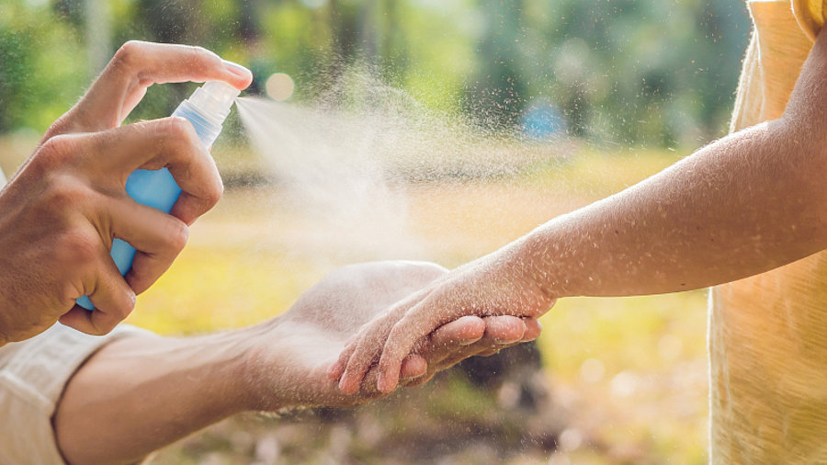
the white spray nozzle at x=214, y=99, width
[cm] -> About 2.2 centimeters
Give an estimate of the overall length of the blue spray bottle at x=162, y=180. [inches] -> About 5.3 inches
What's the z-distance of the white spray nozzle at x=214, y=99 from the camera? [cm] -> About 54.3 centimeters
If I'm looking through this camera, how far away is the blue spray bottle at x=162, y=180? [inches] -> About 20.9 inches
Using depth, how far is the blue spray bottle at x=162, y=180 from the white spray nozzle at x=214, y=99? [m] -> About 0.050 meters
